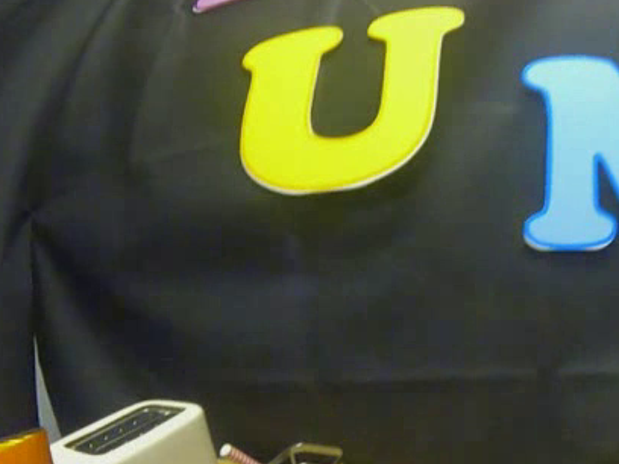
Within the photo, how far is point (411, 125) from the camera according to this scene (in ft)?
2.032

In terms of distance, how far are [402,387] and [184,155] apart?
50.6 centimetres

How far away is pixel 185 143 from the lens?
2.412 feet

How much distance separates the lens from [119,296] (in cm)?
72.9

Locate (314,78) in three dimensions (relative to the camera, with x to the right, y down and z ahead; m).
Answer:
(-0.014, -0.258, 0.698)

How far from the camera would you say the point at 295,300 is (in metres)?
0.661

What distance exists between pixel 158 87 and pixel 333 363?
58.9cm

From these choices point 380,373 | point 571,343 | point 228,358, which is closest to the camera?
point 571,343

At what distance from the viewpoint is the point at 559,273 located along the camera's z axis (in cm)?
51.5

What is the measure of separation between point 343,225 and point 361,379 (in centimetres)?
23.1

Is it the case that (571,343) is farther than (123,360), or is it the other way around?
(123,360)

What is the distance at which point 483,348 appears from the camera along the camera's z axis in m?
0.545

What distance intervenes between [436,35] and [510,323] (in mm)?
470

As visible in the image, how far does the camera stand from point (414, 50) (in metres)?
0.643

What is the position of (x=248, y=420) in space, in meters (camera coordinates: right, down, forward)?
(-0.107, 0.300, 0.675)

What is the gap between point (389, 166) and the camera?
2.044 feet

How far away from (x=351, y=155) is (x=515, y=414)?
43.8 cm

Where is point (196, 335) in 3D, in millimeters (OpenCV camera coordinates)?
(-176, 159, 710)

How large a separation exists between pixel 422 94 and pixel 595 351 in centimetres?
43.9

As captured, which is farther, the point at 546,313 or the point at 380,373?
the point at 380,373

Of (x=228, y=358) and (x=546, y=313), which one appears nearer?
(x=546, y=313)

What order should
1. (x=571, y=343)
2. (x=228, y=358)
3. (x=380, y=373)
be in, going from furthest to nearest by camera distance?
(x=228, y=358), (x=380, y=373), (x=571, y=343)

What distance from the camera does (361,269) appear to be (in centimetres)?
62.8
